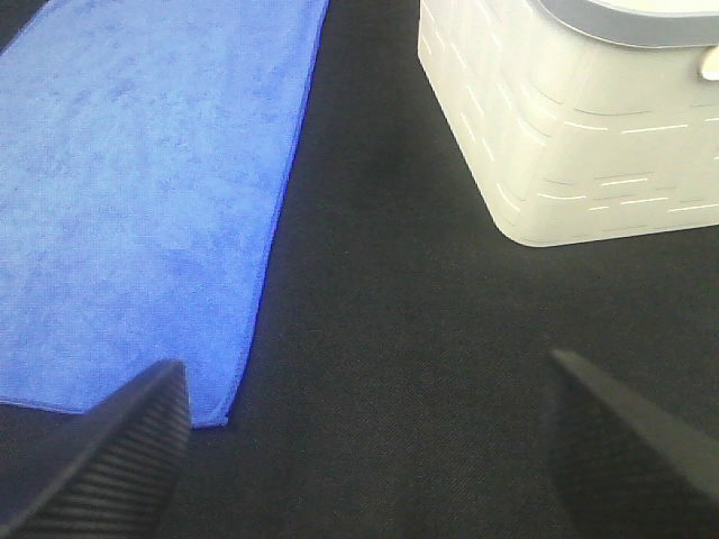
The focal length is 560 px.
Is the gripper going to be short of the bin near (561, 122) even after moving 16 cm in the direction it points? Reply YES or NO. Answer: YES
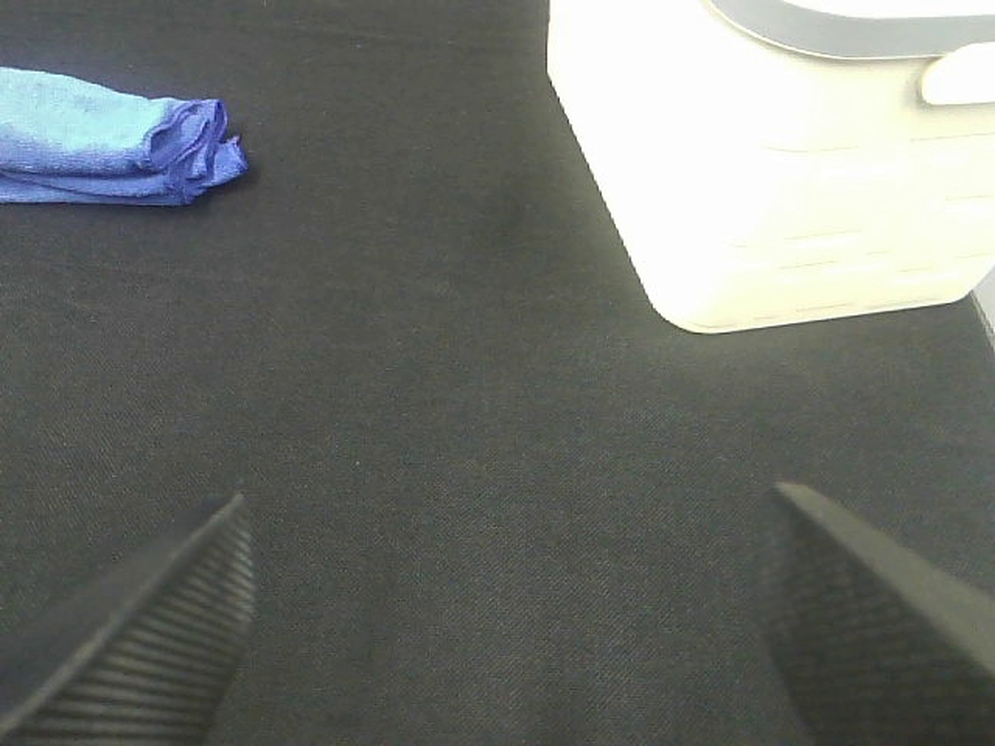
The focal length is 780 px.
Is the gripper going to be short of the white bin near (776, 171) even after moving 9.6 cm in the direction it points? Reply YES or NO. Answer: YES
